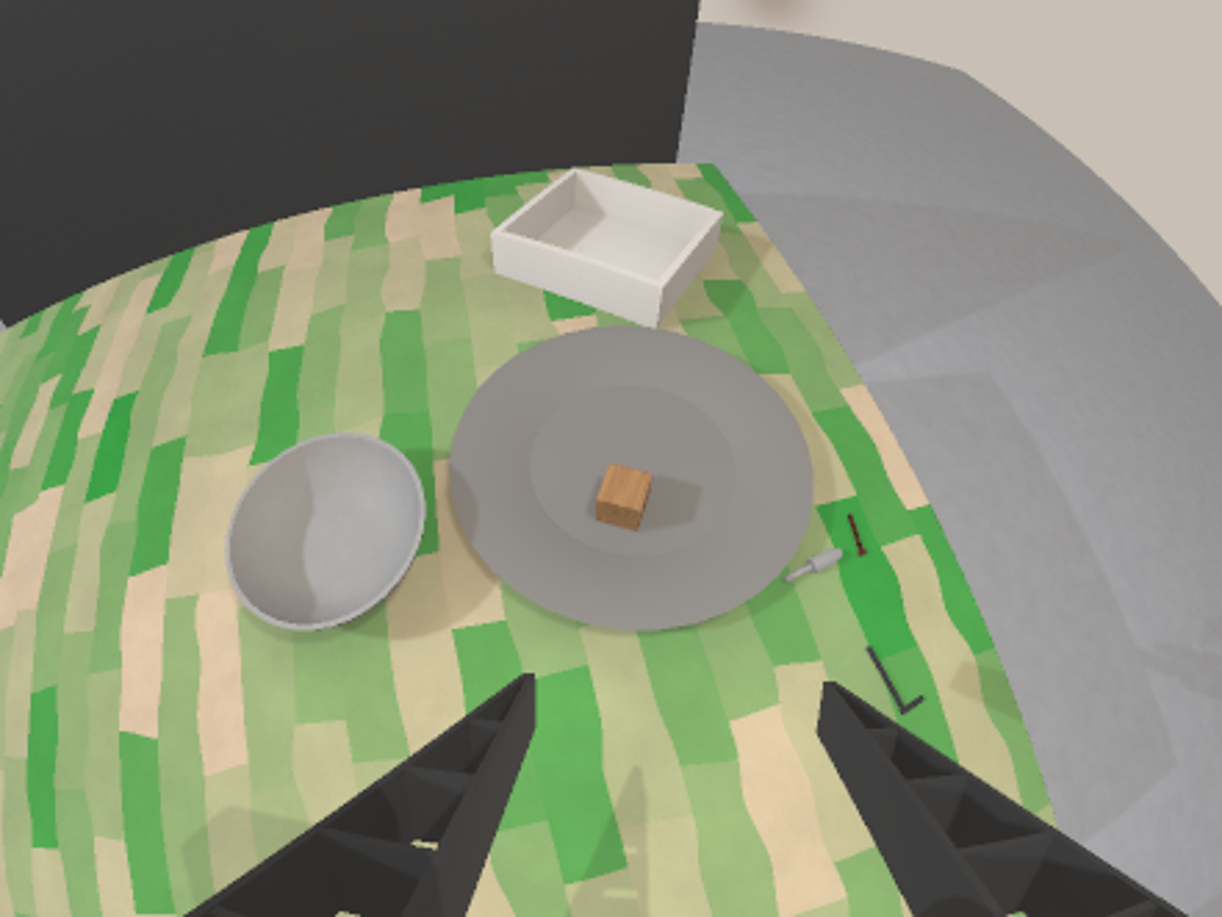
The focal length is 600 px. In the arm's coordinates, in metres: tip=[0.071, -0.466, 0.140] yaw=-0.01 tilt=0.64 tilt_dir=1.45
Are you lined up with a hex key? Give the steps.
Hex key: pixel (890, 685)
Spot straight below the gripper: (629, 769)
Gap right in the picture ≈ 0.141 m
Gap up in the picture ≈ 0.044 m
Picture right, in the arm's axes = (cos(yaw), sin(yaw)) = (cos(-0.01), sin(-0.01)) = (1.000, -0.010)
Picture up, in the arm's axes = (-sin(yaw), cos(yaw)) = (0.010, 1.000)
Move = gap right · picture right + gap up · picture up = 0.141 · (1.000, -0.010) + 0.044 · (0.010, 1.000) = (0.141, 0.043) m
Goal = tip + move = (0.071, -0.466) + (0.141, 0.043) = (0.212, -0.423) m
Distance to move = √(0.141² + 0.043²) = 0.147 m
Lined up (within 0.02 m)? 0.147 ≥ 0.02, so no
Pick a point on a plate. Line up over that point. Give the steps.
Plate: pixel (649, 422)
Spot straight below the gripper: (629, 769)
Gap right in the picture ≈ 0.004 m
Gap up in the picture ≈ 0.205 m
Picture right, in the arm's axes = (cos(yaw), sin(yaw)) = (cos(-0.01), sin(-0.01)) = (1.000, -0.010)
Picture up, in the arm's axes = (-sin(yaw), cos(yaw)) = (0.010, 1.000)
Move = gap right · picture right + gap up · picture up = 0.004 · (1.000, -0.010) + 0.205 · (0.010, 1.000) = (0.006, 0.205) m
Goal = tip + move = (0.071, -0.466) + (0.006, 0.205) = (0.077, -0.261) m
Distance to move = √(0.006² + 0.205²) = 0.205 m
Lined up before the move (within 0.02 m)? 0.205 ≥ 0.02, so no
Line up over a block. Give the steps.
Block: pixel (622, 497)
Spot straight below the gripper: (629, 769)
Gap right in the picture ≈ -0.011 m
Gap up in the picture ≈ 0.134 m
Picture right, in the arm's axes = (cos(yaw), sin(yaw)) = (cos(-0.01), sin(-0.01)) = (1.000, -0.010)
Picture up, in the arm's axes = (-sin(yaw), cos(yaw)) = (0.010, 1.000)
Move = gap right · picture right + gap up · picture up = -0.011 · (1.000, -0.010) + 0.134 · (0.010, 1.000) = (-0.010, 0.134) m
Goal = tip + move = (0.071, -0.466) + (-0.010, 0.134) = (0.061, -0.332) m
Distance to move = √((-0.010)² + 0.134²) = 0.134 m
Lined up before the move (within 0.02 m)? 0.134 ≥ 0.02, so no
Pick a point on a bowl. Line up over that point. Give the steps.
Bowl: pixel (325, 530)
Spot straight below the gripper: (629, 769)
Gap right in the picture ≈ -0.181 m
Gap up in the picture ≈ 0.112 m
Picture right, in the arm's axes = (cos(yaw), sin(yaw)) = (cos(-0.01), sin(-0.01)) = (1.000, -0.010)
Picture up, in the arm's axes = (-sin(yaw), cos(yaw)) = (0.010, 1.000)
Move = gap right · picture right + gap up · picture up = -0.181 · (1.000, -0.010) + 0.112 · (0.010, 1.000) = (-0.180, 0.114) m
Goal = tip + move = (0.071, -0.466) + (-0.180, 0.114) = (-0.109, -0.352) m
Distance to move = √((-0.180)² + 0.114²) = 0.213 m
Lined up before the move (within 0.02 m)? 0.213 ≥ 0.02, so no
